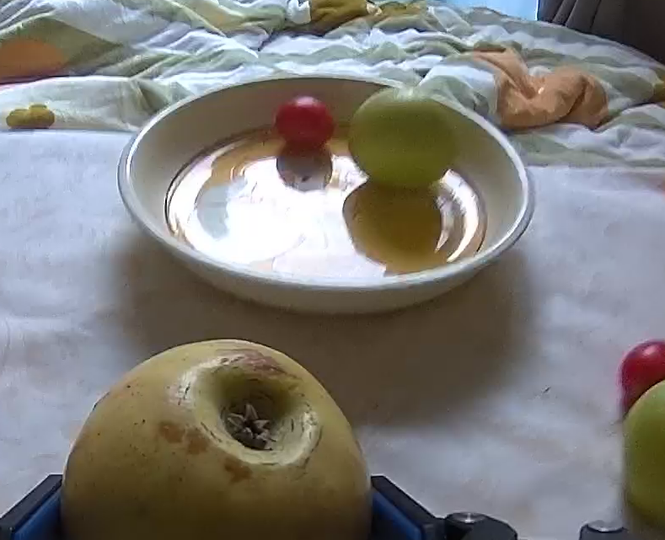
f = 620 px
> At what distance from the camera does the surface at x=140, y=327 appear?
Roughly 24.7 cm
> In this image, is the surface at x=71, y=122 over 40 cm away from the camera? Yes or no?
Yes
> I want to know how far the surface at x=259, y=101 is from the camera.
Roughly 36.0 cm
